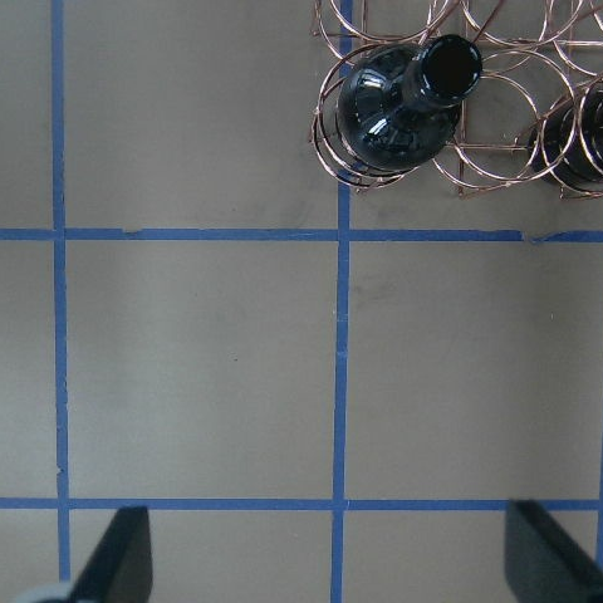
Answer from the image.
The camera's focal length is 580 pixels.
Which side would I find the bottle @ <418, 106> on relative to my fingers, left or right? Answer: right
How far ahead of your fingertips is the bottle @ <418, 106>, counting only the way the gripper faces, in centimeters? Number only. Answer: 12.0
